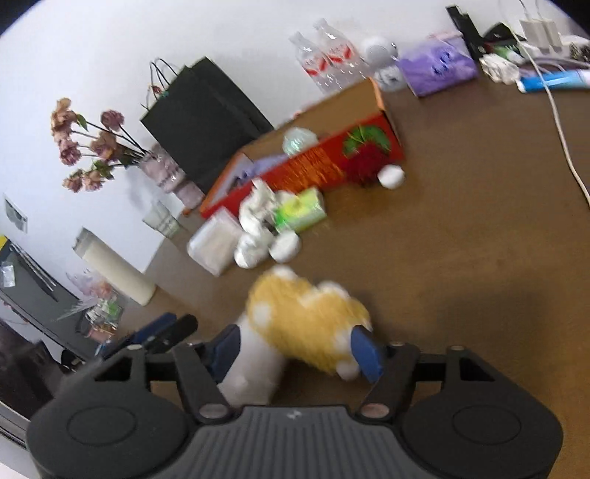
Would the point at (x=395, y=333) be more than 9.8 inches from the camera in this shot?
A. Yes
B. No
B
The point at (x=363, y=56) to the point at (x=374, y=43), how far?
A. 0.4 inches
B. 3.3 inches
C. 1.7 inches
D. 0.8 inches
C
Compute the depth difference, the red cardboard box at (x=313, y=166) minus the fluffy yellow-and-white plush toy at (x=306, y=317).
A. 21.0 inches
B. 11.4 inches
C. 6.2 inches
C
I want to know how far the point at (x=393, y=255) is from the camera.
A. 6.4 inches
B. 12.7 inches
C. 4.5 inches
D. 9.0 inches
D
